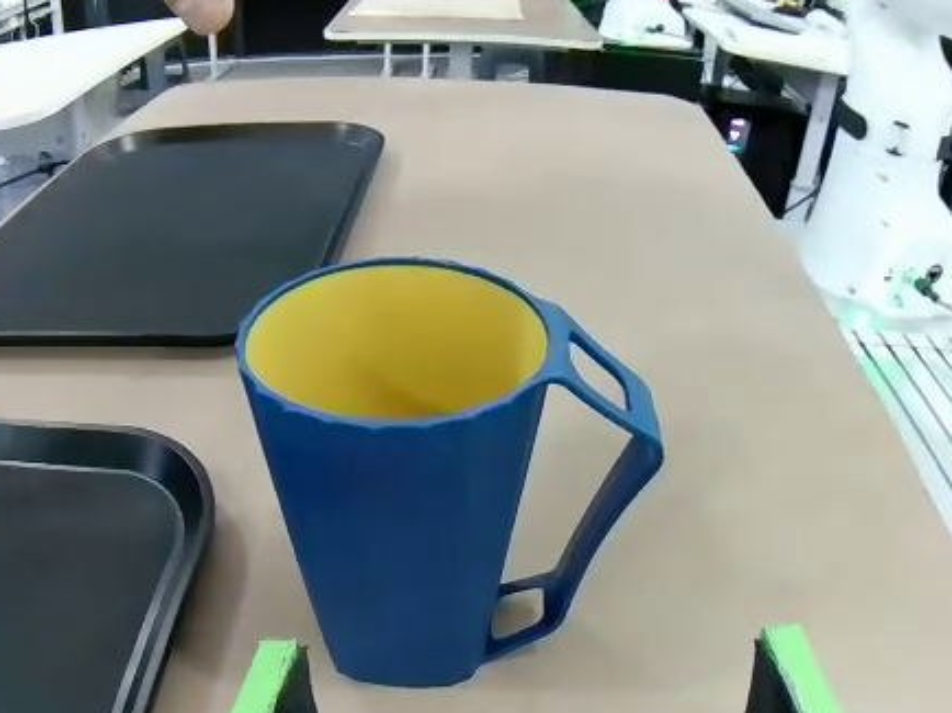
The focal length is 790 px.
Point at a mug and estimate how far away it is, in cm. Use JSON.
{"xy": [398, 376], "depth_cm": 23.9}
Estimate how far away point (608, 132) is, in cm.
69.3
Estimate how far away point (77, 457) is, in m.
0.305
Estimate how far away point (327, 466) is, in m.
0.172
